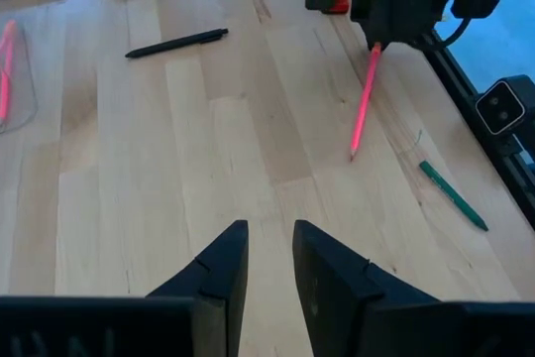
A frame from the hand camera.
Measured only along the gripper's pointing direction, how far away from the fingertips is the black pen seen at (210, 36)?
[A] 15.3 inches
[B] 9.1 inches
-> [A] 15.3 inches
Give the horizontal offset in the image from the fingertips to the black pen seen at (210, 36).
[A] 2.2 inches left
[B] 2.2 inches right
-> [A] 2.2 inches left
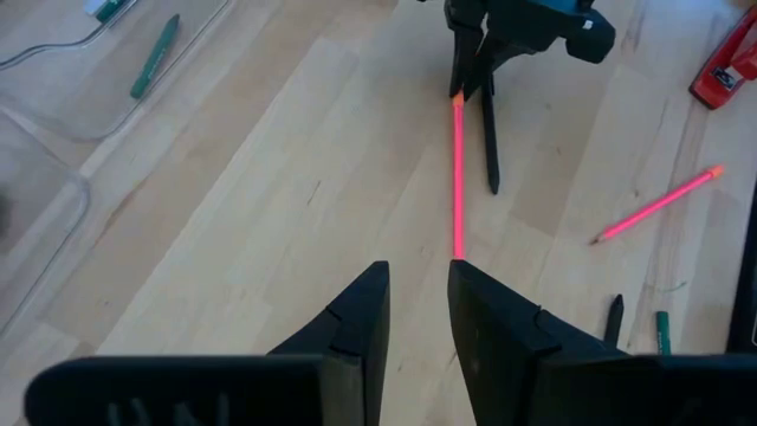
Measured only along the gripper's pointing direction, how far away from the fingertips is the pink pencil seen at (713, 172)?
[A] 6.2 inches
[B] 11.5 inches
[C] 3.4 inches
-> [B] 11.5 inches
Give the horizontal offset in the image from the fingertips to the pink pencil seen at (713, 172).
[A] 13.1 inches left
[B] 13.1 inches right
-> [B] 13.1 inches right
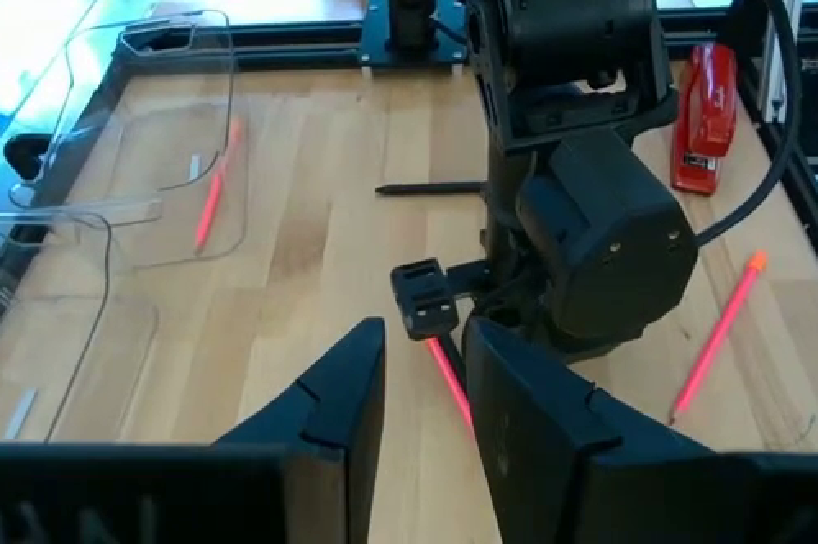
Measured only along the gripper's pointing direction, how far away from the fingertips is the pink pencil seen at (756, 264)?
[A] 25.9 inches
[B] 12.4 inches
-> [B] 12.4 inches
Give the horizontal offset in the image from the fingertips to the pink pencil seen at (756, 264).
[A] 11.9 inches left
[B] 11.9 inches right
-> [B] 11.9 inches right
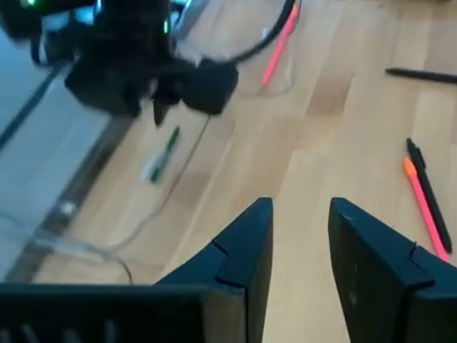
Measured only along the gripper's pointing direction, how far away from the fingertips is the pink pencil seen at (409, 167)?
[A] 5.8 inches
[B] 8.4 inches
[C] 12.2 inches
[D] 17.8 inches
-> [C] 12.2 inches
Give the horizontal offset in the image from the fingertips to the pink pencil seen at (409, 167).
[A] 6.2 inches right
[B] 6.2 inches left
-> [A] 6.2 inches right
